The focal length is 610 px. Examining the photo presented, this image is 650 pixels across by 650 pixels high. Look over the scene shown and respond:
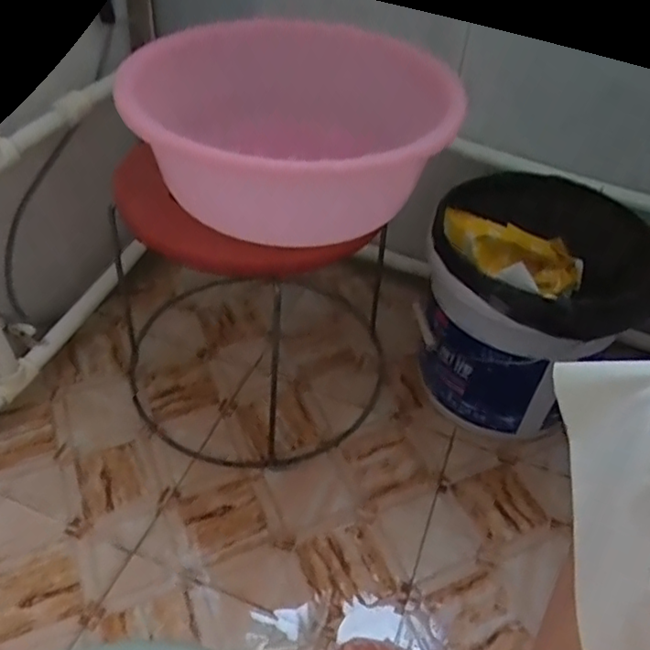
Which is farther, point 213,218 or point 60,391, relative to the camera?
point 60,391

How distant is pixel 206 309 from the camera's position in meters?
0.942

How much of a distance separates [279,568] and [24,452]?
35.2 cm

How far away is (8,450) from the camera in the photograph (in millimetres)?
764

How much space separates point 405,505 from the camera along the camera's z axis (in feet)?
2.503

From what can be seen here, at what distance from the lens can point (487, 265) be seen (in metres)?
0.761

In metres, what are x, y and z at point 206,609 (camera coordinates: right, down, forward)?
(-0.124, 0.297, 0.637)

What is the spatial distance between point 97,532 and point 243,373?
277 mm

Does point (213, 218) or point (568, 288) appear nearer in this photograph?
point (213, 218)

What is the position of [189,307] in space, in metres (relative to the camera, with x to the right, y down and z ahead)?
(-0.213, -0.028, 0.957)

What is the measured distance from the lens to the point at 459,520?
73.0 centimetres

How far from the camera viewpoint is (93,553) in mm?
668

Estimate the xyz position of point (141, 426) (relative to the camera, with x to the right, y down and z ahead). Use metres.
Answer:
(-0.240, 0.132, 0.798)

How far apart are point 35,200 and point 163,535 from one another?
1.531ft

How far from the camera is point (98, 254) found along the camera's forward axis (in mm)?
855

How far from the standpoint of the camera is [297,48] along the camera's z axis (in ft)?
2.441

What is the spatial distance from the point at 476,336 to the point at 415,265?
0.308 meters

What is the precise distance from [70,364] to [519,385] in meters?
0.615

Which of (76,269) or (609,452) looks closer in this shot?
(609,452)

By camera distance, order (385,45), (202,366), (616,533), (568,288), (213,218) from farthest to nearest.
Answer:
(202,366) → (568,288) → (385,45) → (213,218) → (616,533)

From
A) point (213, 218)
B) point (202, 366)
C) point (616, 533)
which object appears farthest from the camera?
point (202, 366)

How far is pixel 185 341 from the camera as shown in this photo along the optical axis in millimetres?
895

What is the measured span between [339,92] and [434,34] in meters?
0.143
